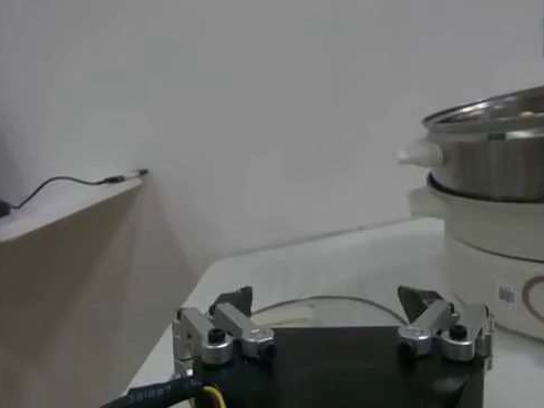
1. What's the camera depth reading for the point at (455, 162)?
around 34.3 cm
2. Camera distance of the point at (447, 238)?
around 41.5 cm
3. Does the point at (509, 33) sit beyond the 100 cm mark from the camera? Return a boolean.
false
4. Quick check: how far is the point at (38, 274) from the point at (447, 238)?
around 88.9 cm
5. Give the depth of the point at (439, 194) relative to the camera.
around 38.1 cm
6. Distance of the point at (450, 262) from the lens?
around 41.3 cm
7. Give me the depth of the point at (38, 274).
around 88.6 cm
